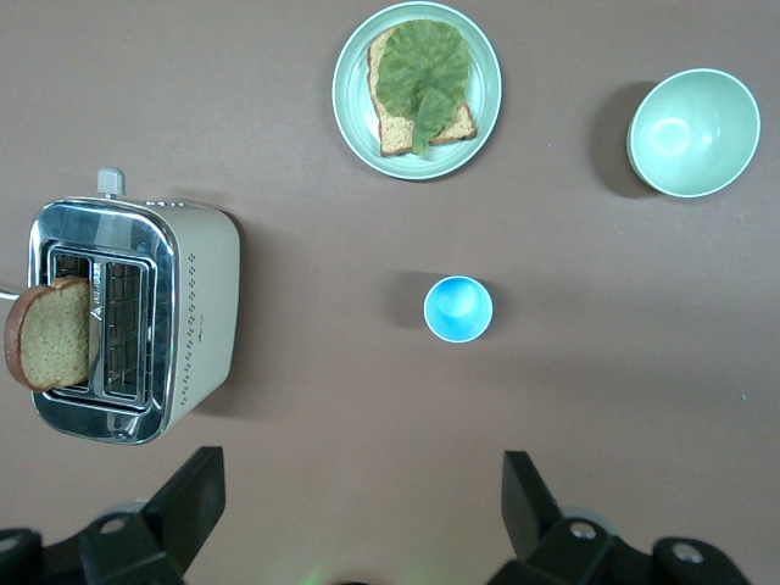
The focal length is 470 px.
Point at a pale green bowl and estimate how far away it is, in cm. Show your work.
Pixel: (695, 128)
Opposite edges: (652, 91), (737, 176)
Apparent span = sqrt((737 - 652)**2 + (176 - 91)**2) = 120 px
Physical span ~ 13.3 cm
Depth = focal length * physical span / apparent span = 470 * 13.3 / 120 = 52.1 cm
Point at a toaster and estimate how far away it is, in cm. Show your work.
Pixel: (159, 261)
Opposite edges: (128, 444), (135, 203)
Apparent span = sqrt((135 - 128)**2 + (444 - 203)**2) = 241 px
Physical span ~ 25.3 cm
Depth = focal length * physical span / apparent span = 470 * 25.3 / 241 = 49.3 cm
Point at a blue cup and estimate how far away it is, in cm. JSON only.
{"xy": [458, 305], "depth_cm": 61.3}
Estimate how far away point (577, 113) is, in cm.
56.8
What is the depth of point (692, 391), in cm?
61.7
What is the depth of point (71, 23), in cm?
59.0
